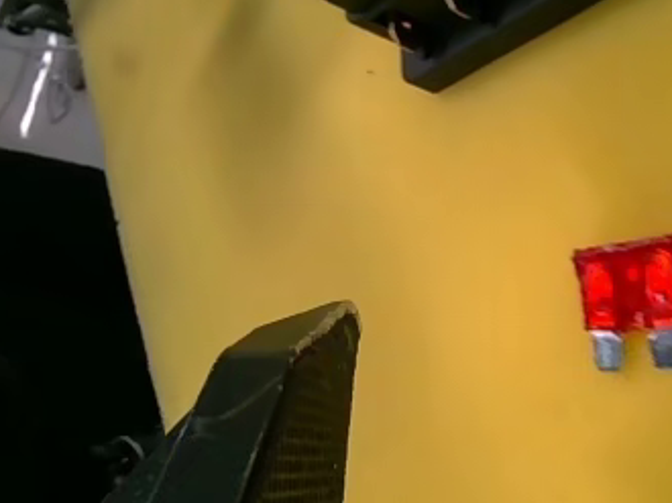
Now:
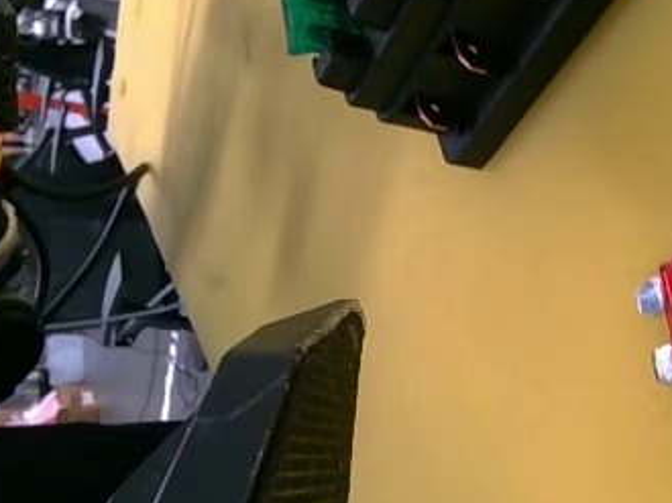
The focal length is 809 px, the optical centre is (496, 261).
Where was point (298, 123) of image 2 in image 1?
out of view
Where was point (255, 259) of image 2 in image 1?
[176, 59]
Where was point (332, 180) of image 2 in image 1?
[280, 20]
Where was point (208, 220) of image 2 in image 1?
out of view
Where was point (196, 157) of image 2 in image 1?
out of view
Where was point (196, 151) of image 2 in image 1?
out of view
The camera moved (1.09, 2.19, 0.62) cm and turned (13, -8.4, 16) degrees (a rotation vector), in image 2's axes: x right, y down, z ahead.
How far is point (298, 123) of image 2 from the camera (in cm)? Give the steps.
In image 1: out of view, so can't triangulate
Depth by eye ≈ 24.7 cm
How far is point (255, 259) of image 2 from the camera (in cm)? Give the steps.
In image 1: (176, 59)
Lens distortion: small
With the camera's turn undone = (176, 59) rotated by (-13, 8.4, -16) degrees = (295, 323)
Shift in y = 323 − 259 = 64 px
Pixels from centre = 323 − 261 = 62 px
Depth = (focal length × move down − pixels from centre × move ahead) ÷ shift = (809 × 2.19 − 62 × 0.62) ÷ 64 = (1771.71 − 38.44) ÷ 64 = 1733.27 ÷ 64 = 27.1 cm
